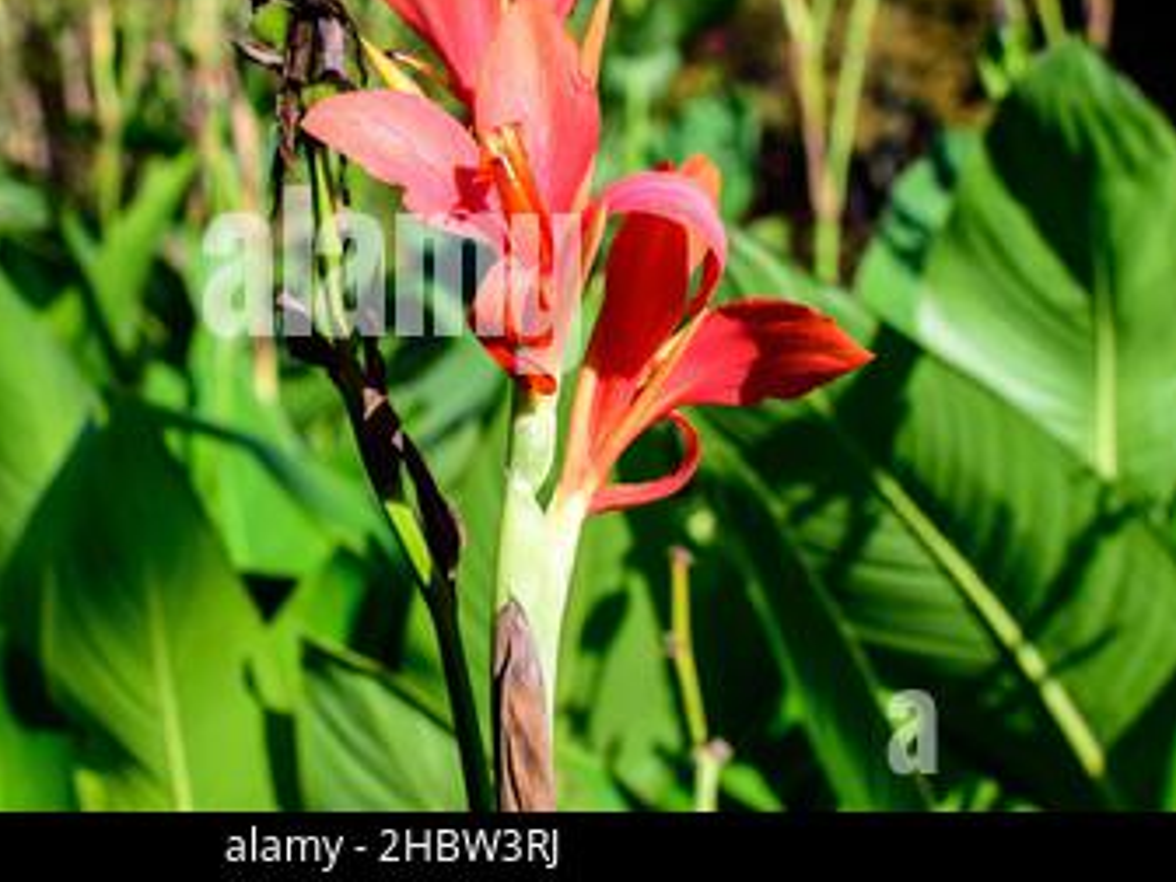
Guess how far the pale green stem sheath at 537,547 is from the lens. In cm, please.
49.5cm
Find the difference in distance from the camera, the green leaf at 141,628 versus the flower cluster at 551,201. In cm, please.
36.9cm
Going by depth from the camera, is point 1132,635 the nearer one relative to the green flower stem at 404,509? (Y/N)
N
